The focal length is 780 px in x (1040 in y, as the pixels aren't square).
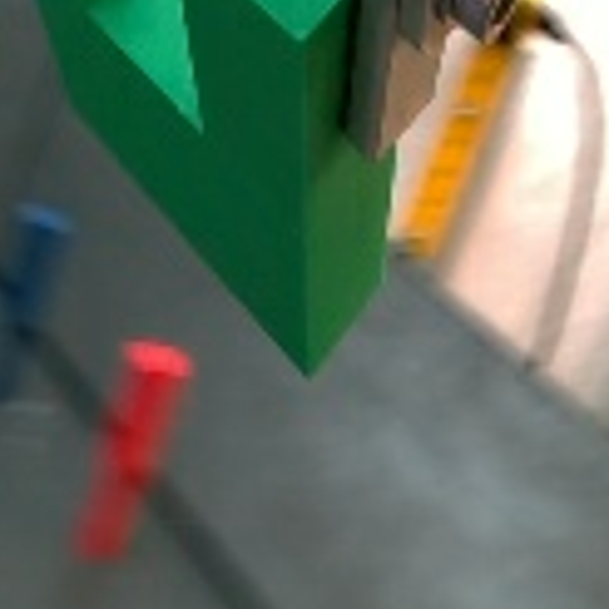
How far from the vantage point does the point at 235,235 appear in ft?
0.561

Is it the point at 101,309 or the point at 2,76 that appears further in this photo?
the point at 2,76

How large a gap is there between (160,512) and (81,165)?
0.232 m

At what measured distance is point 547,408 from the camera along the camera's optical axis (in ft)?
1.666

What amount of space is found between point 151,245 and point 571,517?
317 millimetres

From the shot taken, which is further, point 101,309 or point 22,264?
point 101,309

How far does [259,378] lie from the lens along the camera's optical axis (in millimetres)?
530

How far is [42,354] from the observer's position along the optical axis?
0.550 m

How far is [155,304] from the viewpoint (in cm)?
55.9

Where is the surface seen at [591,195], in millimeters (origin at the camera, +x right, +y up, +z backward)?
(230, 67, -631)

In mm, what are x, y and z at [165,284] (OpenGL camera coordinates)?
(-101, 11, -564)

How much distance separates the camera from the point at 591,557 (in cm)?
47.1

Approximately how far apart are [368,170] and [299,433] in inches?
14.49

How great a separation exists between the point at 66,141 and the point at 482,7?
569 millimetres

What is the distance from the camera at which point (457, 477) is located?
1.623 feet

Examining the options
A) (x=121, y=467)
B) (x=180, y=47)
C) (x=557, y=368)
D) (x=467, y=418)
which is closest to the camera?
(x=180, y=47)

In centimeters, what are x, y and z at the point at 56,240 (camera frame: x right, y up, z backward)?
(-15.0, 2.9, -46.2)

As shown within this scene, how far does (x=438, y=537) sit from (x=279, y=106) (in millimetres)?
387

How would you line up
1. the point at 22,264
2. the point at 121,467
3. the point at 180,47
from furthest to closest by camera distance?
the point at 22,264
the point at 121,467
the point at 180,47

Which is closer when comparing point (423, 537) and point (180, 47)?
point (180, 47)

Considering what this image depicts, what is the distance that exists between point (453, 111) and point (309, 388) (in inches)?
7.83

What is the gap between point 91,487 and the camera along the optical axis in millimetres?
481

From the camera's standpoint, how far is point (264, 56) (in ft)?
0.395
